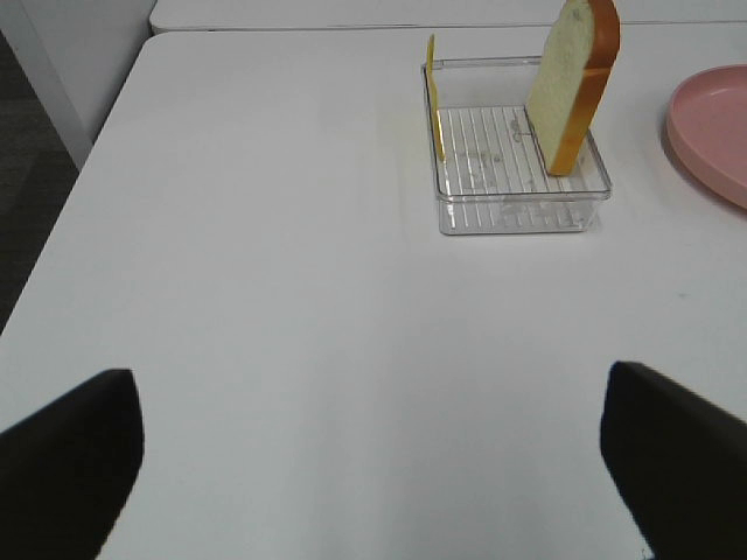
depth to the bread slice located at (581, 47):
44.8 cm.
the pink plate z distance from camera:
56.0 cm.
